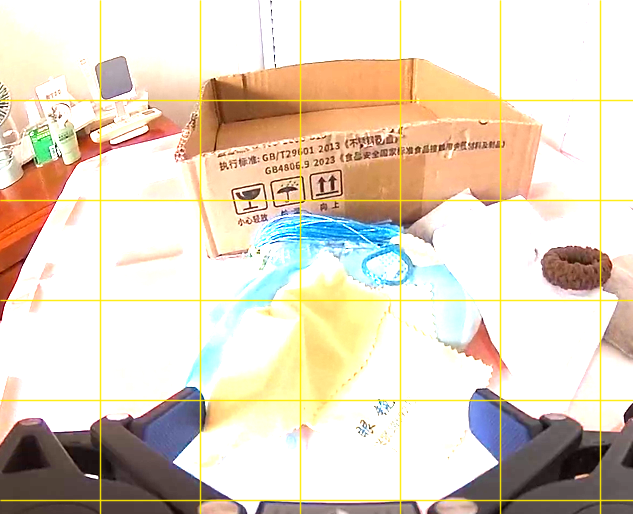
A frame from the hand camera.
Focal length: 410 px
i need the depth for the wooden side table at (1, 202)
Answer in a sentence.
The wooden side table at (1, 202) is at a depth of 21 in.
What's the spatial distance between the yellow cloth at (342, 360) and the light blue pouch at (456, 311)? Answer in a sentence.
From the yellow cloth at (342, 360) to the light blue pouch at (456, 311) it is 2 in.
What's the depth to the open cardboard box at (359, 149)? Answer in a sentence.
Seen from the camera, the open cardboard box at (359, 149) lies at a depth of 9 in.
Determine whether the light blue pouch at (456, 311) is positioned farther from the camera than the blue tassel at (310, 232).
no
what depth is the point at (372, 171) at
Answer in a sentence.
Relative to the camera, the point at (372, 171) sits at a depth of 10 in.
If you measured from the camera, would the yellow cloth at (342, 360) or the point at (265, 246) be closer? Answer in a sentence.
Comparing how far the yellow cloth at (342, 360) and the point at (265, 246) are from the camera, the nearer is the yellow cloth at (342, 360).
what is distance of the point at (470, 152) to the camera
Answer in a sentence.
Looking through the camera, the point at (470, 152) is about 10 in away.
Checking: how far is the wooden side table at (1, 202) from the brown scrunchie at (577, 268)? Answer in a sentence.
The 3D distance between the wooden side table at (1, 202) and the brown scrunchie at (577, 268) comes to 30 in.
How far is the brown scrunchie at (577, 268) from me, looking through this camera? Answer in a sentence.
In this image, the depth of the brown scrunchie at (577, 268) is roughly 8 in.
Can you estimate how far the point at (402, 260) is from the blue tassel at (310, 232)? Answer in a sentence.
Measured in 3D, the distance from the blue tassel at (310, 232) to the point at (402, 260) is 2 in.
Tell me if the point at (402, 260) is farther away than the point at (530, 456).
yes
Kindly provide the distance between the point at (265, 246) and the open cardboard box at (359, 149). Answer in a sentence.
Taking depth into account, the point at (265, 246) and the open cardboard box at (359, 149) are 3 in apart.
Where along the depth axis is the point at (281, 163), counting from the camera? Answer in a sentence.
Along the camera's viewing axis, the point at (281, 163) is 9 in out.
